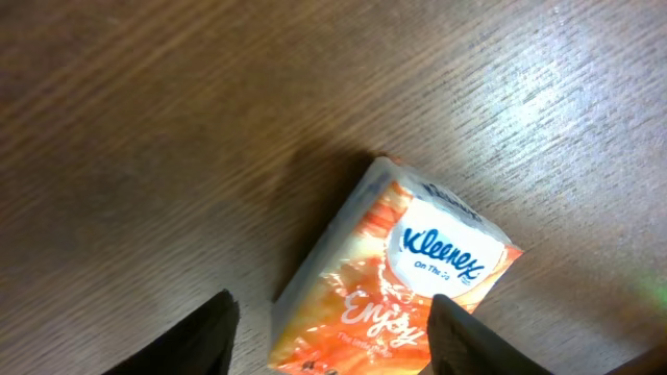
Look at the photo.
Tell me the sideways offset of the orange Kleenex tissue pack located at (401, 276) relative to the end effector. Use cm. Centering the tool tip on the orange Kleenex tissue pack located at (401, 276) calls for a sideways translation of 2.1 centimeters right.
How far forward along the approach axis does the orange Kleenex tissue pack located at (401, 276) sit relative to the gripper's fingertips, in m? For the fingertips to be even with the orange Kleenex tissue pack located at (401, 276), the arm must advance 0.009 meters.
